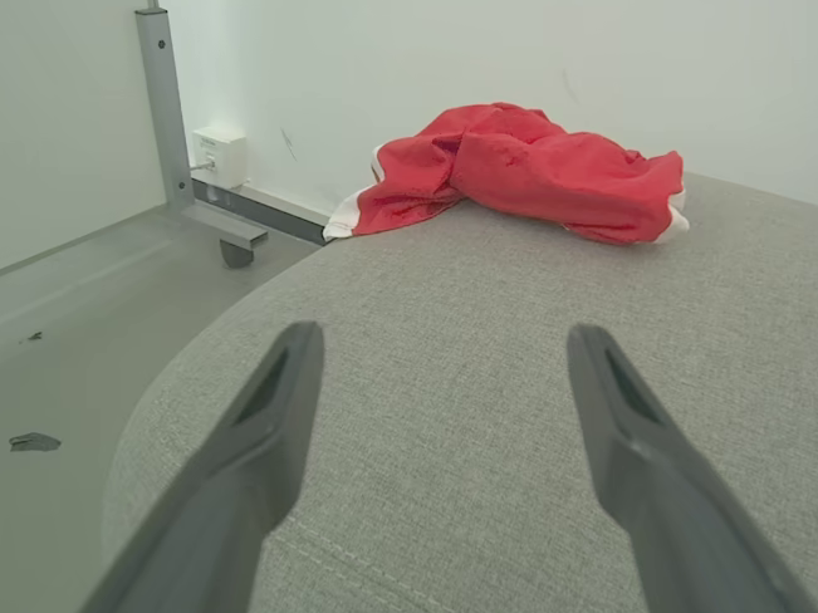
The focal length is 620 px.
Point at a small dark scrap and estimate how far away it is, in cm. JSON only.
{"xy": [28, 444], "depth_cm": 69.9}
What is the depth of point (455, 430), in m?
0.28
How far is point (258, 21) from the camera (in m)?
0.97
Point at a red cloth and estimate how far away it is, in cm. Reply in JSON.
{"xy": [491, 155], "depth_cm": 40.4}
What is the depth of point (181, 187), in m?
1.01
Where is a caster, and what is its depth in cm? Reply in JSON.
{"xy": [235, 255], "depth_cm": 102.9}
